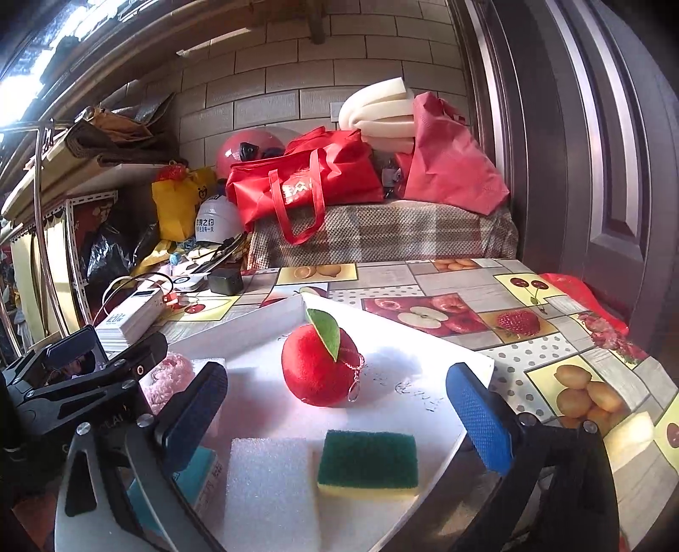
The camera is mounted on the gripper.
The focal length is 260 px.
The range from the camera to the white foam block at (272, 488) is 116 millimeters.
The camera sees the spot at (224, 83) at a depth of 768 millimeters.
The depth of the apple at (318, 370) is 185 millimeters.
